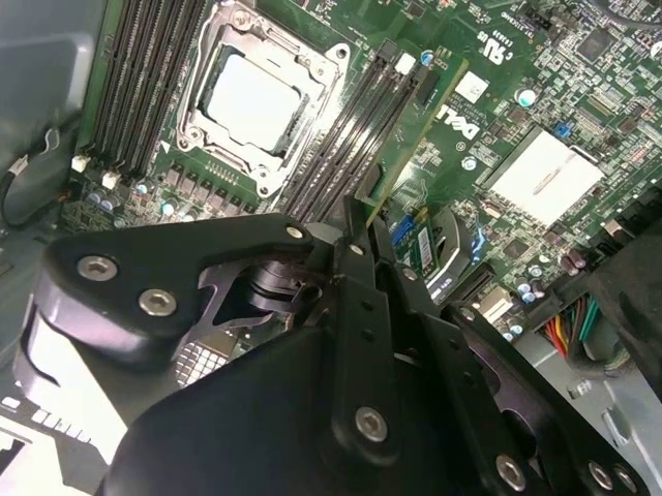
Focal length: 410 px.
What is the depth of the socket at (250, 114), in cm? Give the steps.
Real size ≈ 8.2 cm
Endpoints: (231, 166), (283, 29)
Size in pixels = √((283 - 231)² + (166 - 29)²) = 147 px
Depth = focal length · real size / size in pixels = 410 · 8.2 / 147 = 22.9 cm
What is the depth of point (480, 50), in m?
0.203
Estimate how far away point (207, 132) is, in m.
0.240
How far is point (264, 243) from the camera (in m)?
0.104
